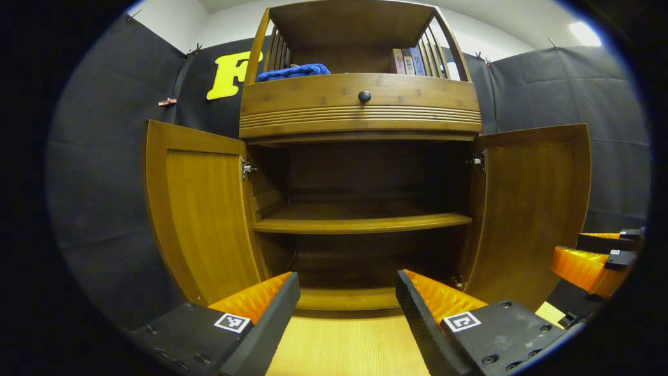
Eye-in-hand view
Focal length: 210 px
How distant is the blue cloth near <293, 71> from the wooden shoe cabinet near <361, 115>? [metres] 0.234 m
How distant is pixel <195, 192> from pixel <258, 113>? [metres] 0.251 m
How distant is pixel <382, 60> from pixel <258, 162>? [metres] 0.731 m
